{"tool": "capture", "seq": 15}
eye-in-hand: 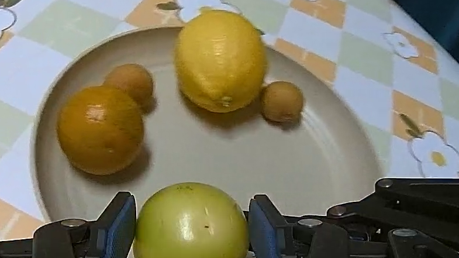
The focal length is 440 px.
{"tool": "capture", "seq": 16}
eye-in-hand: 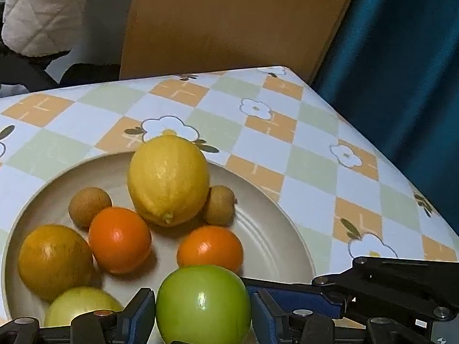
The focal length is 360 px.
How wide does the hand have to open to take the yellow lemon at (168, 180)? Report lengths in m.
0.055m wide.
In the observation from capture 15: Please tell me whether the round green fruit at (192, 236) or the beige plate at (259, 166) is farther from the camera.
The farther one is the beige plate.
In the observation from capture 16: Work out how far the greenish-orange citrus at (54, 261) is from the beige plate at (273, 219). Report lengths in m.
About 0.156m, straight-line.
